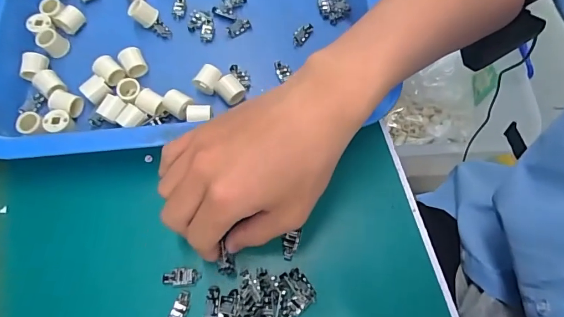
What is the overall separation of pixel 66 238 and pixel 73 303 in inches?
1.94

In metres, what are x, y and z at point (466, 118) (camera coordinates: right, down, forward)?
(0.420, -0.092, 0.911)

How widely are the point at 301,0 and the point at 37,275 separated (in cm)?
32.2

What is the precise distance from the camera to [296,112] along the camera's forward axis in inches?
9.66

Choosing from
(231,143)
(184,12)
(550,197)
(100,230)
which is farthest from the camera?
(184,12)

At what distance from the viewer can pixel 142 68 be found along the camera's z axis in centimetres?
35.4

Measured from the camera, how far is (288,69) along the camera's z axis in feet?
1.177

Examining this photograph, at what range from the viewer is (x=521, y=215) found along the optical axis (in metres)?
0.323

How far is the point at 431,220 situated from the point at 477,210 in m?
0.055

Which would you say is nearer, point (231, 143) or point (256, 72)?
point (231, 143)

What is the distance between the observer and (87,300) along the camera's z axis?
31.2 cm

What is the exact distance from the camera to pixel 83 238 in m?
0.328

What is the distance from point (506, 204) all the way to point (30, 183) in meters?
0.390

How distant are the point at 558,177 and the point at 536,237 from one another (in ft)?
0.166

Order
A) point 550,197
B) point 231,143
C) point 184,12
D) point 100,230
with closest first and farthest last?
point 231,143
point 550,197
point 100,230
point 184,12

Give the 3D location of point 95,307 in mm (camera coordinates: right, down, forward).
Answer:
(-137, 110, 311)

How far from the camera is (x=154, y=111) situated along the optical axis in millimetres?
339

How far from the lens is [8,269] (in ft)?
1.023

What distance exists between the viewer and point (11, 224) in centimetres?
32.4

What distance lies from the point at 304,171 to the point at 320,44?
0.174m

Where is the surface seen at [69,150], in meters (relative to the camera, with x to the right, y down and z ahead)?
(-0.154, -0.006, 0.303)

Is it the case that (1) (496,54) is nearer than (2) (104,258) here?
No

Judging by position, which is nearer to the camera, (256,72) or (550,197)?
(550,197)
